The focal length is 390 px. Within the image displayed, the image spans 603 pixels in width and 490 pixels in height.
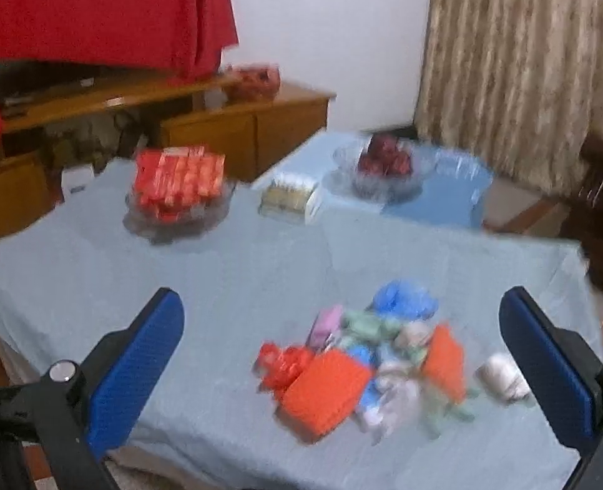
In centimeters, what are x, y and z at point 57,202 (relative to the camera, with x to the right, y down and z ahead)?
(-91.6, -12.0, 122.2)

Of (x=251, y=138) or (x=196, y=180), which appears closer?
(x=196, y=180)

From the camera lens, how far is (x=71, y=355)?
0.519m

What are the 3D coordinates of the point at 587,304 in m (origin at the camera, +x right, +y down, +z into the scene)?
(0.503, 0.129, 0.544)

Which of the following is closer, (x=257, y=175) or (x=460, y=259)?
(x=460, y=259)

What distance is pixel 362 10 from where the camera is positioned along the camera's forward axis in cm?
202.8

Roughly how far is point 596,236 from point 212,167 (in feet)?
4.838

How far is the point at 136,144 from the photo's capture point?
1.541 metres

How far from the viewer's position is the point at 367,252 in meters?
0.765

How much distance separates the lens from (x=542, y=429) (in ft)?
1.303

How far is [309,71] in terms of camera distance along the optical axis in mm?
2040

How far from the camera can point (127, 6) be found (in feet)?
3.586

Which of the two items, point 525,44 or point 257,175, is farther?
point 525,44

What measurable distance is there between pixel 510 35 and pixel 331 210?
203.0 cm

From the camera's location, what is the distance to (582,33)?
1538 mm

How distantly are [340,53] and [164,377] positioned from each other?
2.124m

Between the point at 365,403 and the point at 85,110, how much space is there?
117.7 centimetres

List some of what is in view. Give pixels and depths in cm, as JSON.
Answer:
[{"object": "blue-clothed table", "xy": [228, 277], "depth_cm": 70.0}, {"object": "wooden cabinet", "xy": [210, 134], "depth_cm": 144.0}]
